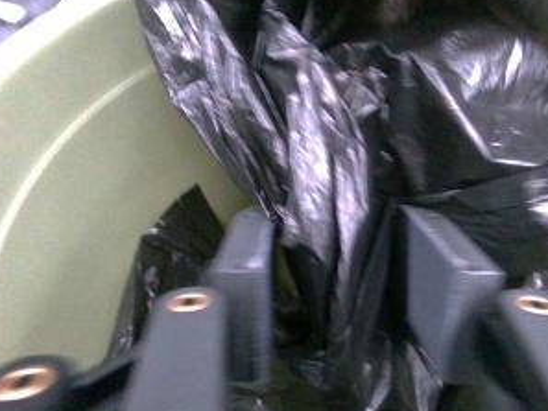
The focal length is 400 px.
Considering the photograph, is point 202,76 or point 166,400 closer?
point 166,400

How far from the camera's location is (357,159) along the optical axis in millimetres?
90

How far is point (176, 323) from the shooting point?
2.47 inches

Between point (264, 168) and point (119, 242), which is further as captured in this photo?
point (119, 242)

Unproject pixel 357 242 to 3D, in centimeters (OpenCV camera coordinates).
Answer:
(1.9, 0.8, 9.0)

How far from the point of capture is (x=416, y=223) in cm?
8.8

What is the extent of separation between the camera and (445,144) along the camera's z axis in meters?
0.091

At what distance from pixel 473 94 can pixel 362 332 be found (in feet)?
0.204

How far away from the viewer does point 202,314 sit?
0.211 ft

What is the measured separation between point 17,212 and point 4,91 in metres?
0.038

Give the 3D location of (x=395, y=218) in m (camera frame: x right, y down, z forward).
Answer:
(0.030, 0.003, 0.097)

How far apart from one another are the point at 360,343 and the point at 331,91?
6.0 cm

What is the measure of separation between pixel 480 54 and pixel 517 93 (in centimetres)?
1.3

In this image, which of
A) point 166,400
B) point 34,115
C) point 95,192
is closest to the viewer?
point 166,400

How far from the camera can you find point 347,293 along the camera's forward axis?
0.092m

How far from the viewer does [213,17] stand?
0.099 metres

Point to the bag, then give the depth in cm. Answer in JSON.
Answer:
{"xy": [467, 128], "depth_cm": 8.8}

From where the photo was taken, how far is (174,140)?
17.9 centimetres
